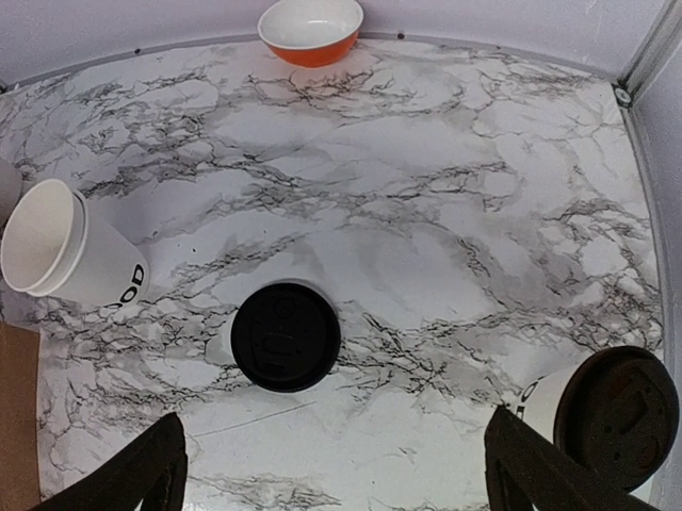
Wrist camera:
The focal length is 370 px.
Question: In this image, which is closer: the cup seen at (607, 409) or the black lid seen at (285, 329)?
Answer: the cup

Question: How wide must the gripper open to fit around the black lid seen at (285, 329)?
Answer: 8.6 cm

